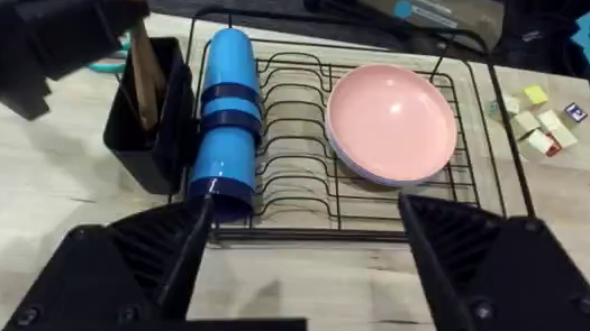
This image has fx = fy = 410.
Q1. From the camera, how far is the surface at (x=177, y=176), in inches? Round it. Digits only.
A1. 19

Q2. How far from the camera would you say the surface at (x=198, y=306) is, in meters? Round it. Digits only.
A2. 0.47

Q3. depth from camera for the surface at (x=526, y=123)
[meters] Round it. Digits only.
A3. 0.60

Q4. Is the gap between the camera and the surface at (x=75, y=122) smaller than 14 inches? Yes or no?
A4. no

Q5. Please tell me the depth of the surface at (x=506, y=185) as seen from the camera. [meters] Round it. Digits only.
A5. 0.58

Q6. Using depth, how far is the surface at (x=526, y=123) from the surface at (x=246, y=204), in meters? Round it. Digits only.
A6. 0.43

